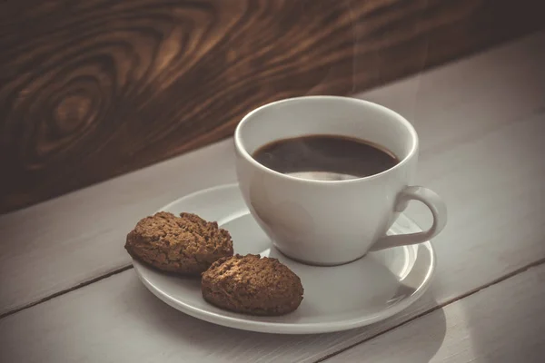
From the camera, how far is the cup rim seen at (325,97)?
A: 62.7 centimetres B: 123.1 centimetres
A
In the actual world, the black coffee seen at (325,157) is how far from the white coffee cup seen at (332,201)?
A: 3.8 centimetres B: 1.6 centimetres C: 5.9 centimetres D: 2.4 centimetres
C
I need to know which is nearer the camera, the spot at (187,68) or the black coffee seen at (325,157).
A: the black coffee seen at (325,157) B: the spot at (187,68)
A
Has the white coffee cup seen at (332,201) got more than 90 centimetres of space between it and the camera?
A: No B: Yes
A
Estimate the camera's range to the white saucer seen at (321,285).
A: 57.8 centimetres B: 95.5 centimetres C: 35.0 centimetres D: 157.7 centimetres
A
